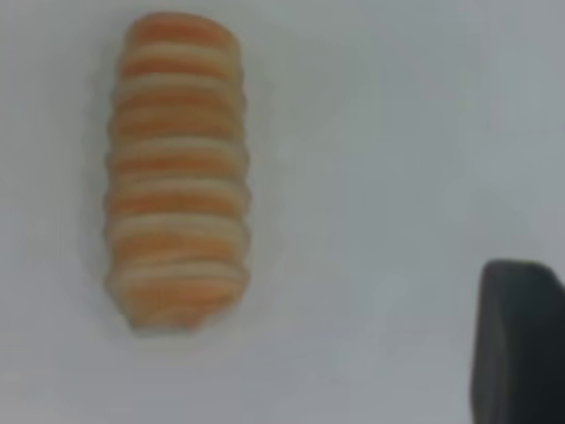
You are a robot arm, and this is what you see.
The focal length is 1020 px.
The real-world length of the bread seen at column 177, row 206 comes to approximately 13.9 centimetres.
The physical width of the bread seen at column 177, row 206 comes out to 5.9 centimetres.
